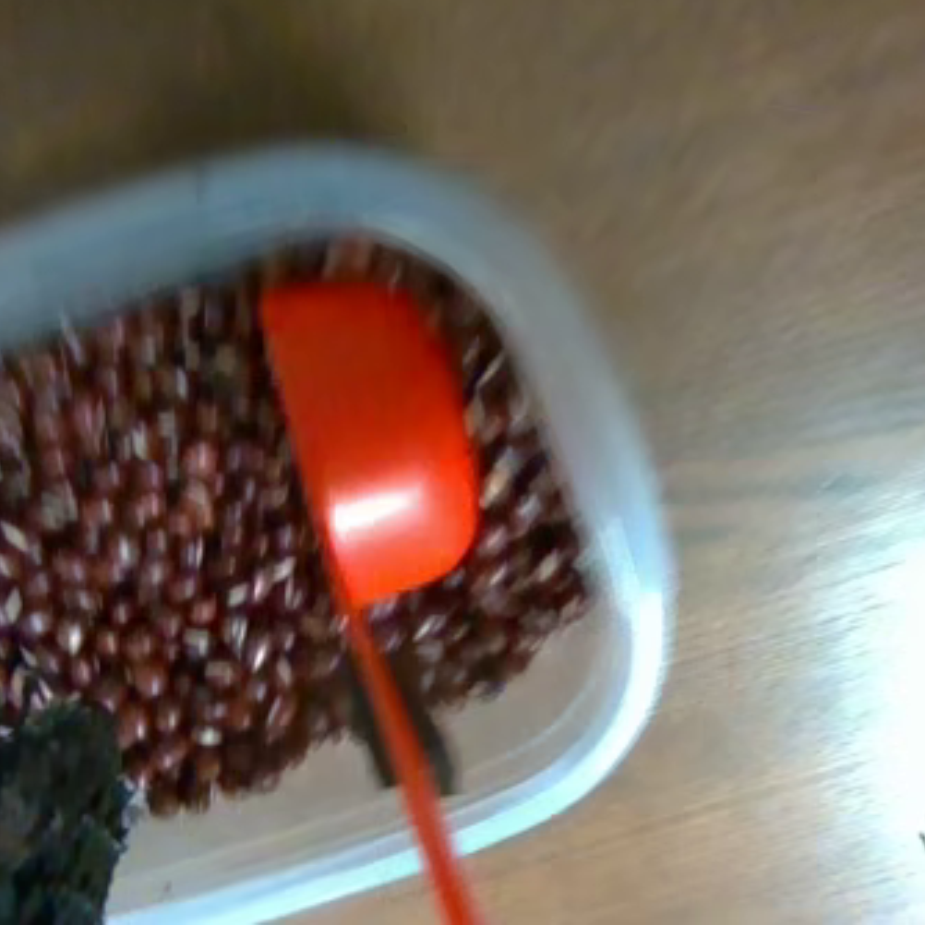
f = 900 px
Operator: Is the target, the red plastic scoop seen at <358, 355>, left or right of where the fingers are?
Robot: left
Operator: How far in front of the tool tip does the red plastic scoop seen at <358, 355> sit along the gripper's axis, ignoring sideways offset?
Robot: 73 mm
